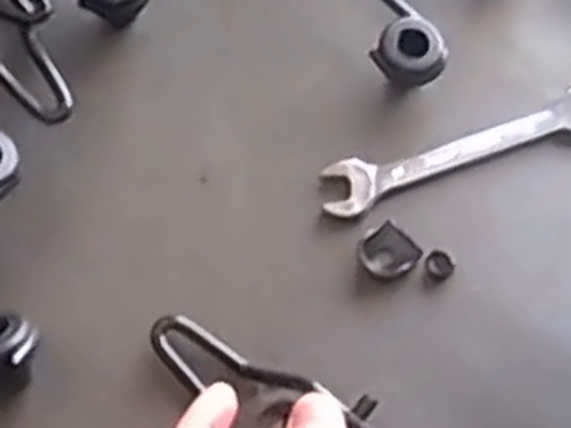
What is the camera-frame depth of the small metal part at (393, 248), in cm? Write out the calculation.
Opposite edges: (367, 232), (407, 275)
Real size parallel to the image plane ≈ 2.8 cm
Apparent size = √((407 - 367)² + (275 - 232)²) = 59 px
Focal length ≈ 980 px
Depth = focal length · real size / apparent size = 980 · 2.8 / 59 = 46.5 cm
